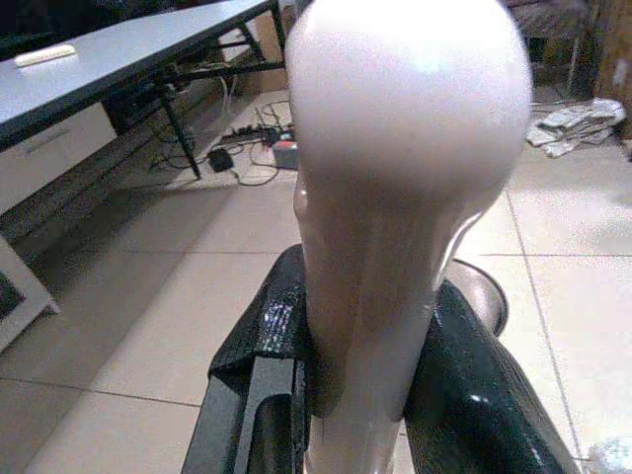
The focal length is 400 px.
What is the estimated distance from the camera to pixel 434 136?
2.42 inches

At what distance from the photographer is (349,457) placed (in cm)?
8.1

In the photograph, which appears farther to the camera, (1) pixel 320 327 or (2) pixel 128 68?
(2) pixel 128 68

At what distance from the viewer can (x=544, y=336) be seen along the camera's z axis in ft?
2.803

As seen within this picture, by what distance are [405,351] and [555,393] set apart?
867 millimetres

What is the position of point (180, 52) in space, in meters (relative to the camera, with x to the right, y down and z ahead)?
(-0.274, -0.358, 0.784)

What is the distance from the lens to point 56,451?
0.844 meters

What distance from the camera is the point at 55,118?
552 mm

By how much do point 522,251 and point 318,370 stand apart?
112.1cm

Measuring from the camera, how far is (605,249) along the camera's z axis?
100.8 cm

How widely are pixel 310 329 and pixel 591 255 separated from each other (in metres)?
1.159

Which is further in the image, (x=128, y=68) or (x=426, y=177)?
(x=128, y=68)

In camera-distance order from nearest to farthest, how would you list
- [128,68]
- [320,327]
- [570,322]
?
[320,327] < [128,68] < [570,322]

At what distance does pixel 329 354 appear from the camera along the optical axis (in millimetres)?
64

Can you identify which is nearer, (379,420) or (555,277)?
(379,420)

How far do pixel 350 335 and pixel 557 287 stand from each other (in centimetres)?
105.0

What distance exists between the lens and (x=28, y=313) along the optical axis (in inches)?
45.03

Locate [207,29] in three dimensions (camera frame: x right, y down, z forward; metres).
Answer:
(-0.239, -0.441, 0.855)

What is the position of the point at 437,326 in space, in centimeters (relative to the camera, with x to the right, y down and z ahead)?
(2.0, 1.6, 7.0)

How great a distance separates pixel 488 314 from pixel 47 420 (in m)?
0.970

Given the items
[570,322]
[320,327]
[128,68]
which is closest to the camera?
[320,327]

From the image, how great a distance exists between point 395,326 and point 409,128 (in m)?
0.030

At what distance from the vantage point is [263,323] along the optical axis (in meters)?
0.063
